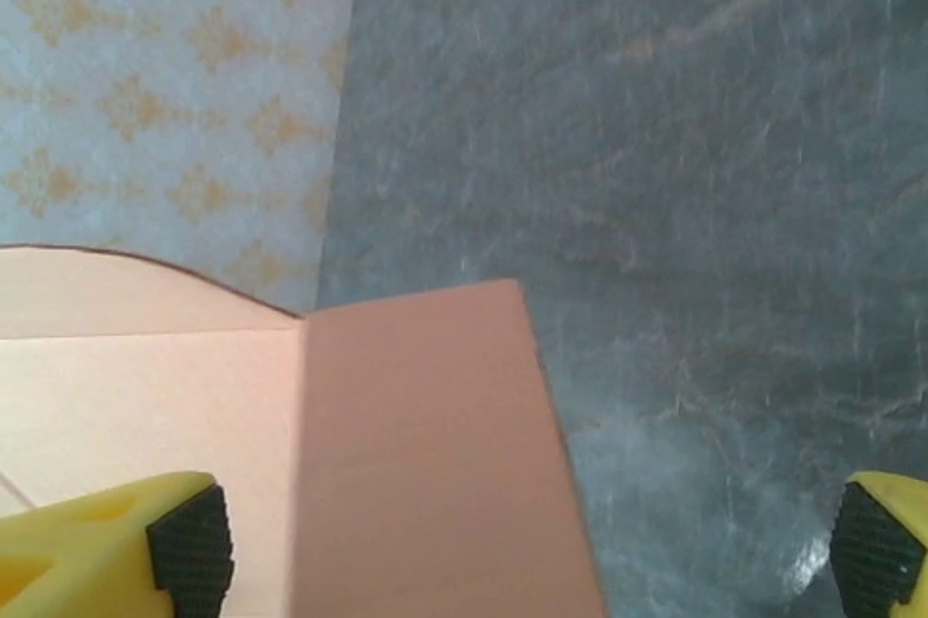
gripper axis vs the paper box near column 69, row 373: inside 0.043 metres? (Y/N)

N

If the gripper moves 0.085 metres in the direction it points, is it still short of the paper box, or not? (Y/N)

N

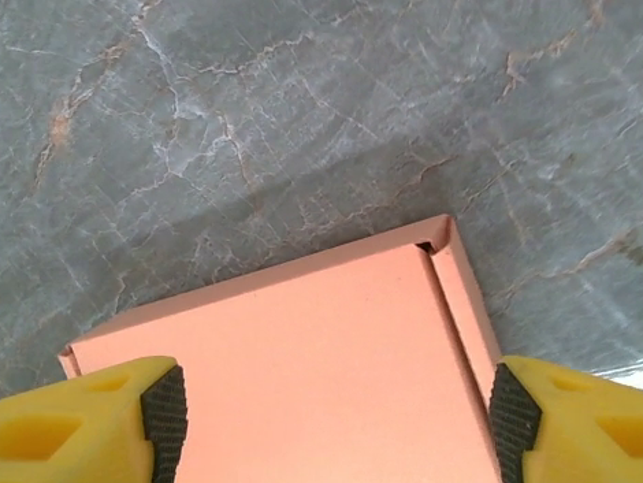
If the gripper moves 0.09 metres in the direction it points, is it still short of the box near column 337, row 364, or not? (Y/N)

N

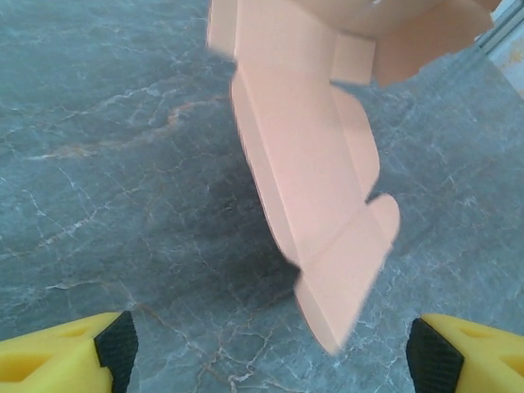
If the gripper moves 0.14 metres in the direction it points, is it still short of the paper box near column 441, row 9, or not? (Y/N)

Y

